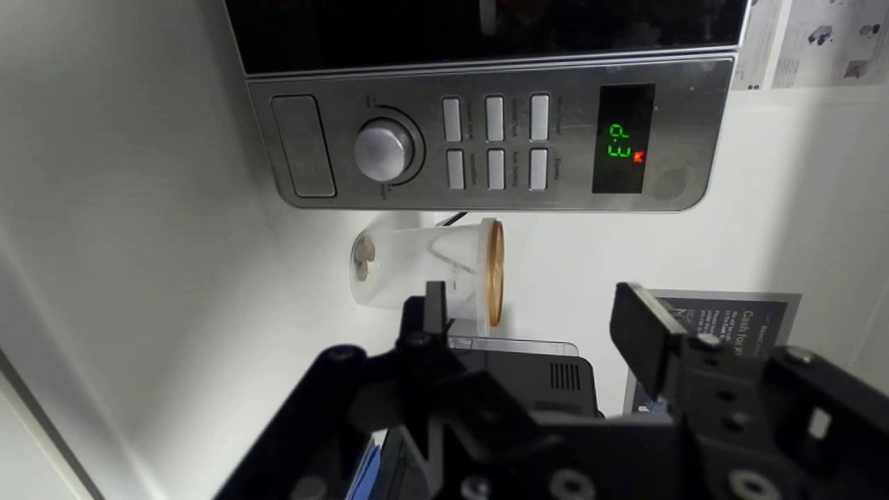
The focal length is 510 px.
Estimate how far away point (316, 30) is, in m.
0.26
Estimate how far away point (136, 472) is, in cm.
24.2
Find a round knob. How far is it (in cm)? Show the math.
Pixel: (384, 149)
Opposite edges: (362, 127), (403, 172)
Span in the image = sqrt((403 - 362)^2 + (172 - 127)^2) = 61 px
Real span ≈ 3.1 cm
Distance from the camera = focal length * real span / span in the image = 510 * 3.1 / 61 = 25.9 cm
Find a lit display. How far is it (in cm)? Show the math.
Pixel: (622, 139)
Opposite edges: (618, 193), (628, 84)
Span in the image = sqrt((628 - 618)^2 + (193 - 84)^2) = 109 px
Real span ≈ 5.3 cm
Distance from the camera = focal length * real span / span in the image = 510 * 5.3 / 109 = 24.8 cm
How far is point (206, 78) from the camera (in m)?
0.28
